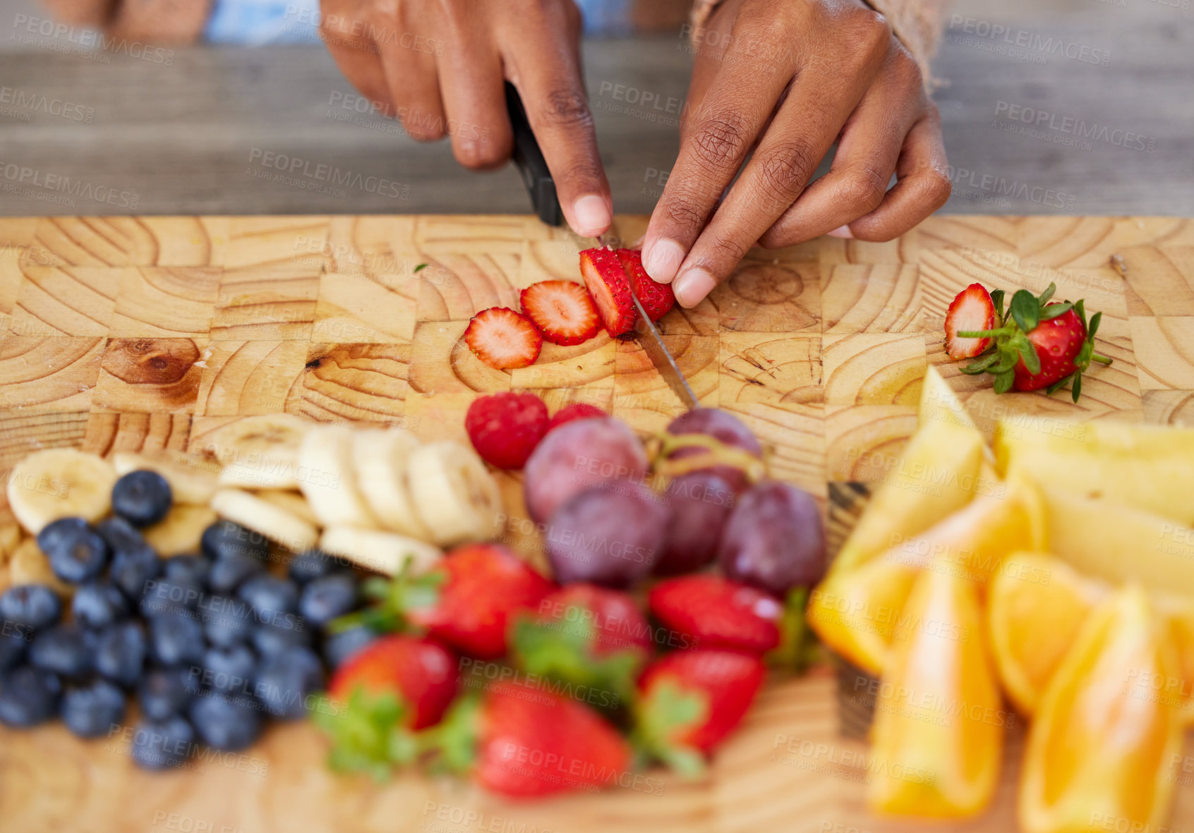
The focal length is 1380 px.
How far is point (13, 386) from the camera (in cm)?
38.1
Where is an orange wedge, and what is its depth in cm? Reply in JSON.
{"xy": [936, 705], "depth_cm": 28.2}
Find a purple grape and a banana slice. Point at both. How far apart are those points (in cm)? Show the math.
Purple grape: at (608, 534), depth ≈ 30.4 cm
Banana slice: at (380, 549), depth ≈ 31.5 cm
Difference in the image plane ≈ 5.2 cm
Depth difference = 31.5 − 30.4 = 1.1 cm
Total distance = √(difference in the image plane² + depth difference²) = √(5.2² + 1.1²) = 5.3 cm
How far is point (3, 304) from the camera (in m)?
0.403
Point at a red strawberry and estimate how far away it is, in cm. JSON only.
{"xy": [531, 743], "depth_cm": 27.9}
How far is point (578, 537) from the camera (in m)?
0.305
